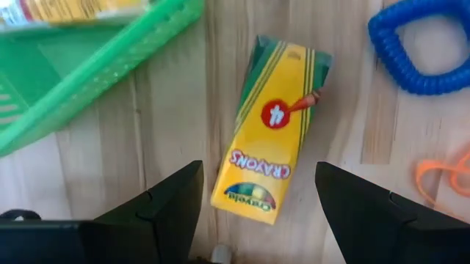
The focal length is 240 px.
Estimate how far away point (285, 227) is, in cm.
14.8
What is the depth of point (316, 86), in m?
0.115
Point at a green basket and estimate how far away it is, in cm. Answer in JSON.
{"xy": [62, 64], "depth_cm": 13.9}
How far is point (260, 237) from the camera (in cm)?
15.2
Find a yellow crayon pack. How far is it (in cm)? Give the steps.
Pixel: (288, 69)
Endpoints: (243, 216), (295, 44)
Apparent size = sqrt((295 - 243)^2 + (216 - 44)^2) = 180 px
Actual size: about 9.4 cm
Depth = focal length * actual size / apparent size = 240 * 9.4 / 180 = 12.5 cm
